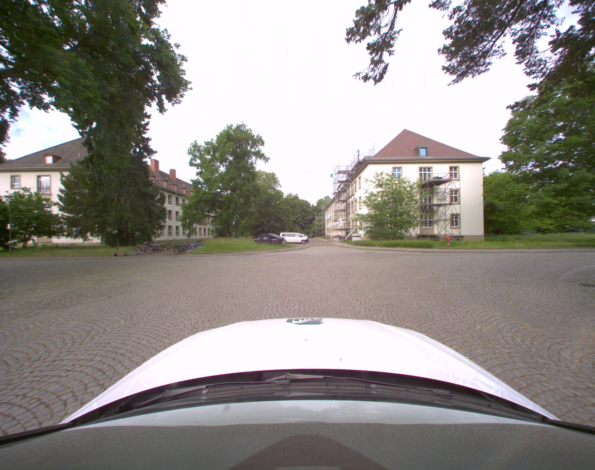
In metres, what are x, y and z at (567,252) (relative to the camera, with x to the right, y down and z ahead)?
(18.09, 1.25, 15.14)

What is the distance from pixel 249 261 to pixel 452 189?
108 feet

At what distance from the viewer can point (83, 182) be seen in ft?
78.8

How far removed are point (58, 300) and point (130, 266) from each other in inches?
255

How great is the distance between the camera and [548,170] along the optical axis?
23084mm

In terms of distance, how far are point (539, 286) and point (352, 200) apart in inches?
1520

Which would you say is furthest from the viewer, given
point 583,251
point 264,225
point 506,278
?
point 264,225

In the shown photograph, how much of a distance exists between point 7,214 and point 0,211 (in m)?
0.51

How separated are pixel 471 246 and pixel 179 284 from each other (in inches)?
913

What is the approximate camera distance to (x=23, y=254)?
2037cm

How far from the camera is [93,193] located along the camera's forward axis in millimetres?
23303

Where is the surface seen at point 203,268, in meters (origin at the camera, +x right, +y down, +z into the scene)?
(-4.67, 1.64, 10.55)

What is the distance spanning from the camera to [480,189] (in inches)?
1278

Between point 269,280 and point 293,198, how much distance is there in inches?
2502

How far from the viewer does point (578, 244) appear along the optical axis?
1961cm

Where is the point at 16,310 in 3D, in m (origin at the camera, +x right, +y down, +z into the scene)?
(-6.58, 1.75, 5.14)

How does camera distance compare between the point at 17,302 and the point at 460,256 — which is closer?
the point at 17,302

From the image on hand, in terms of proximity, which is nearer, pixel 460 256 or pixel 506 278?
pixel 506 278

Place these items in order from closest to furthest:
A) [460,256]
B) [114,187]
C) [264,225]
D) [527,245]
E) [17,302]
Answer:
[17,302]
[460,256]
[527,245]
[114,187]
[264,225]

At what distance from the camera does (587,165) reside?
22350 millimetres

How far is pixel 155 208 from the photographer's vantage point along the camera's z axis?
29318mm

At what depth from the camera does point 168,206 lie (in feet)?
164

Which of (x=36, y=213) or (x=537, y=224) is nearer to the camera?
(x=36, y=213)
